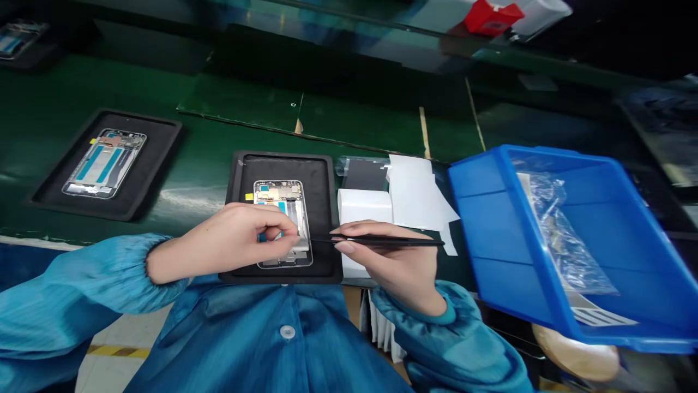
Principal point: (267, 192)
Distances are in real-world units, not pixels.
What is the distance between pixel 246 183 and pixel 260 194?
0.113 ft

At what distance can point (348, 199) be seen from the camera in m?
0.32

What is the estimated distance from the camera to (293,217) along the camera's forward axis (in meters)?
0.26

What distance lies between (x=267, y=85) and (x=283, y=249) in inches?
18.44

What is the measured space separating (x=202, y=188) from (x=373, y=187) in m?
0.32

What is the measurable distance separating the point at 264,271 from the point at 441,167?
46.3cm

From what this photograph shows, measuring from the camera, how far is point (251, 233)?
5.88 inches

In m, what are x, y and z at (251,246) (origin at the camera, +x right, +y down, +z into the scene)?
(-0.014, 0.062, 0.149)

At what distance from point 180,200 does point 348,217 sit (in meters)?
0.30

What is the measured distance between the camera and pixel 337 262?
0.765ft

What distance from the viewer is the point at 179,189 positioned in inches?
12.05

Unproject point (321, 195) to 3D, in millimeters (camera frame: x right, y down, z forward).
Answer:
(83, 6, 270)

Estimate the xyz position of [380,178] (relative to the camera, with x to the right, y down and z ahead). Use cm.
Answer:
(21.8, -3.5, 33.4)

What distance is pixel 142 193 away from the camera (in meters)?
0.28

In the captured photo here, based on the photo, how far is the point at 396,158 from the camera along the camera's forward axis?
367 millimetres

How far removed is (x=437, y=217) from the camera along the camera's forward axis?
1.123 feet

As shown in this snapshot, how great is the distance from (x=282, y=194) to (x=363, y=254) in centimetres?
14.1

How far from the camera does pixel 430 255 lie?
165 mm
